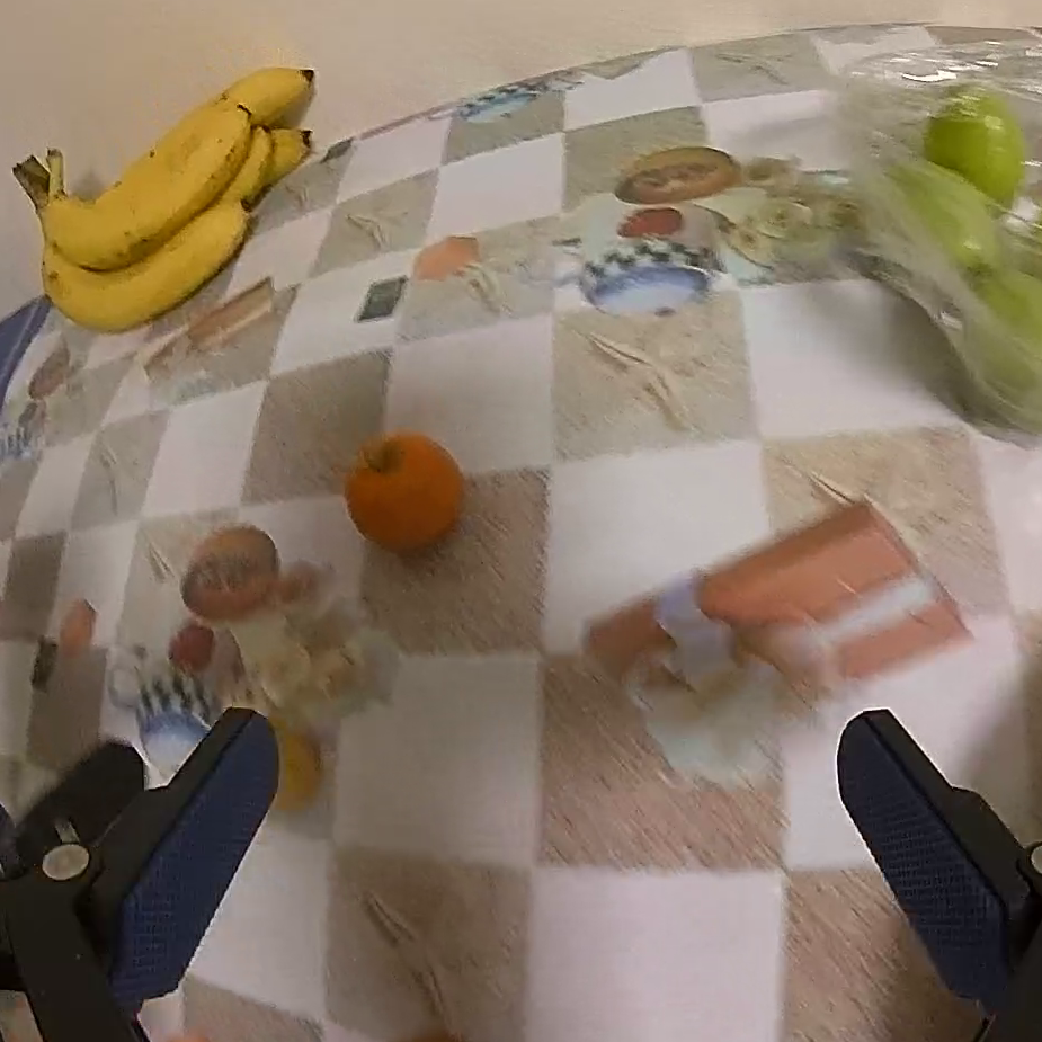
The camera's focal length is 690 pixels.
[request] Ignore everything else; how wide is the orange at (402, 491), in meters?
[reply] approx. 0.036 meters
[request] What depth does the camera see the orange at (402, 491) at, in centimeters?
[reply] approx. 19.9 centimeters
